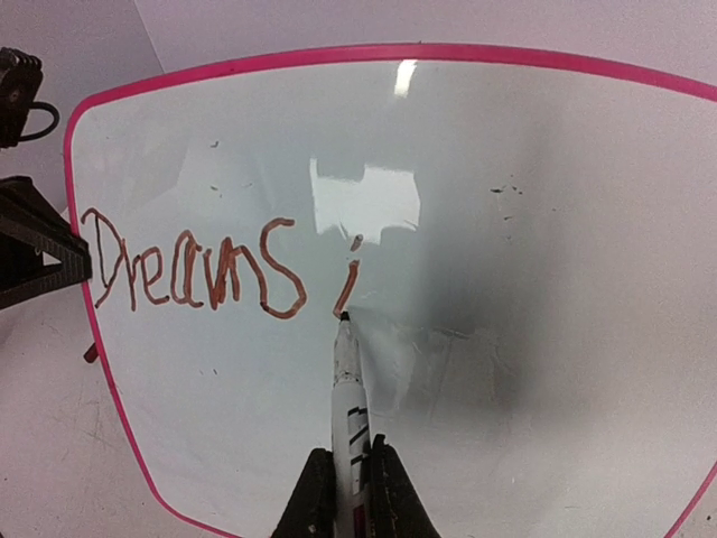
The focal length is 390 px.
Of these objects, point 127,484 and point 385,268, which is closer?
point 385,268

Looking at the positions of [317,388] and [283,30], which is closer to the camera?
[317,388]

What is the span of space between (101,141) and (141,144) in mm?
29

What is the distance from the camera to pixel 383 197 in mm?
133

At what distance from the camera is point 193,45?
62.5 cm

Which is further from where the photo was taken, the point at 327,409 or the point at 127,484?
the point at 127,484

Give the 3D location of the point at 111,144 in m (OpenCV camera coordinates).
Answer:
(-0.112, -0.060, 0.151)

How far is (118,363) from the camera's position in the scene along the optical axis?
0.193m

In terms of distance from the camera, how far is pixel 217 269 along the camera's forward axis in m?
0.157

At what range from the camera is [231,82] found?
0.130 meters

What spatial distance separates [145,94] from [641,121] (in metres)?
0.195

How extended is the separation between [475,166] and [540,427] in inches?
4.46

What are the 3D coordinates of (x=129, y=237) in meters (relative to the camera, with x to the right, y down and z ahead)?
(-0.106, -0.016, 0.164)

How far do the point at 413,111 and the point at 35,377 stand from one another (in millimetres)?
512

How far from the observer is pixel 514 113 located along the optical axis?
112 mm

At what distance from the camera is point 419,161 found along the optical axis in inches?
4.95

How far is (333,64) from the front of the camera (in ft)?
0.393
